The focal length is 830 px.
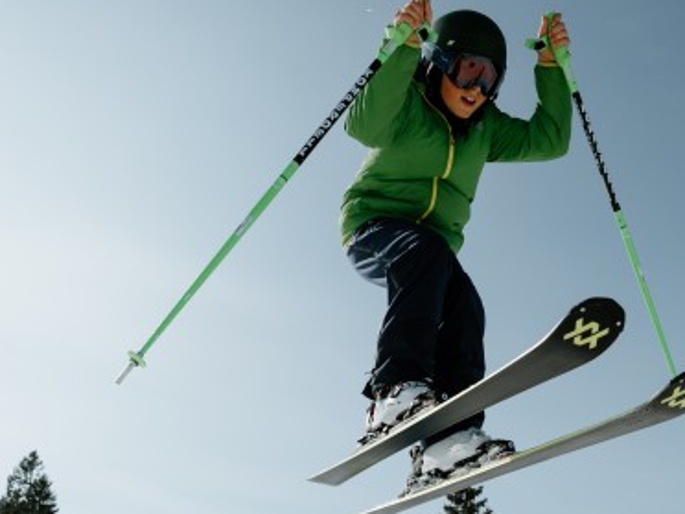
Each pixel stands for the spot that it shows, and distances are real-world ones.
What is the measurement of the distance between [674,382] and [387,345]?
5.13ft

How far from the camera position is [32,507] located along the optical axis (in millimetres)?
50336

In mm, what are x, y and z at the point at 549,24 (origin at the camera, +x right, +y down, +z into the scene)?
(1477, -1662, 5801)

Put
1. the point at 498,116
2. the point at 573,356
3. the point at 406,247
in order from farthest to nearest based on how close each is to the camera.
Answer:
the point at 498,116 → the point at 406,247 → the point at 573,356

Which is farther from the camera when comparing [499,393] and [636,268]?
[636,268]

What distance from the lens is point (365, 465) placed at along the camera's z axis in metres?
5.20

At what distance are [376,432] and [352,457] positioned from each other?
1.44 feet

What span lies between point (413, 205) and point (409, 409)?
51.7 inches

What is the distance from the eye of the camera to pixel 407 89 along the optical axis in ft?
15.7

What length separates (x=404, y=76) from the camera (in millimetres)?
4619

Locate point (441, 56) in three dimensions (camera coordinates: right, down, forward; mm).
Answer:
(597, -1213, 4989)

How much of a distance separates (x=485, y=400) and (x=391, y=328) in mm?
698

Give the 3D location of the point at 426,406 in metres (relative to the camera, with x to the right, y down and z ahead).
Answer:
(0.44, 0.77, 4.30)

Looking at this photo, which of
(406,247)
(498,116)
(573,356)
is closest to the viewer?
(573,356)

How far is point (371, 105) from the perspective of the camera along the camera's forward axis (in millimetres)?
4677

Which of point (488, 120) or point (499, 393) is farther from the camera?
point (488, 120)

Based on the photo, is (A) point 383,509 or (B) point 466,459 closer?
(B) point 466,459

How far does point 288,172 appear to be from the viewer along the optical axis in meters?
5.59

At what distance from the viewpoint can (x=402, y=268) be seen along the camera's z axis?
4.66 m

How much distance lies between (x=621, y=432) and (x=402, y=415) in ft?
4.21

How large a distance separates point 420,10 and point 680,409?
272 centimetres

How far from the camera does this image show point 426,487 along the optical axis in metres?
4.67

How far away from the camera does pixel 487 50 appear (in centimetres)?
494
